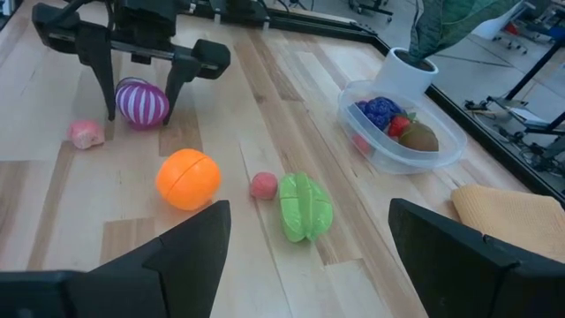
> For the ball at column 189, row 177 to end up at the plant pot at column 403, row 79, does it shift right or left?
Right
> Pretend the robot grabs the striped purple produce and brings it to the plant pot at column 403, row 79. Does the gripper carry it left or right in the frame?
Right
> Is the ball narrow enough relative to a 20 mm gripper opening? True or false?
False
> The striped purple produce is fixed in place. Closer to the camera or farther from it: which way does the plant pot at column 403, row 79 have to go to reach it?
Closer
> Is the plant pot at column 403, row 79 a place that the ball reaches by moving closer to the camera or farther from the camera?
Farther
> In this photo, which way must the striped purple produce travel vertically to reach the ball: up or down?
Down
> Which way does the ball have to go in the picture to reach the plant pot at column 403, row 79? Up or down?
Up
